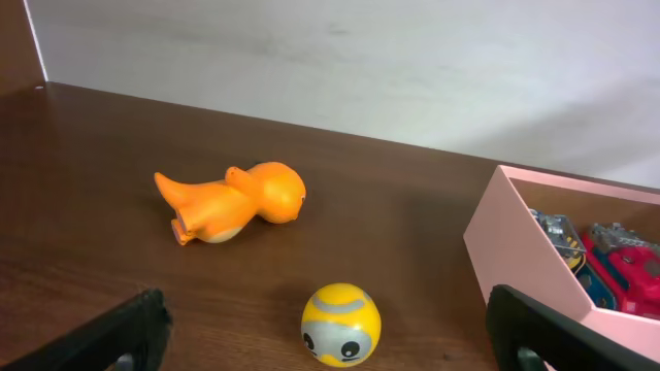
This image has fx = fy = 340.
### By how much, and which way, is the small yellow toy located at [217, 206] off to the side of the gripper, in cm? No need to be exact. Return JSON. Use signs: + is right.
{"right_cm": -10}

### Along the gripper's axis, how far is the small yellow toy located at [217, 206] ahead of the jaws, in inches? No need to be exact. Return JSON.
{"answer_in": 8}

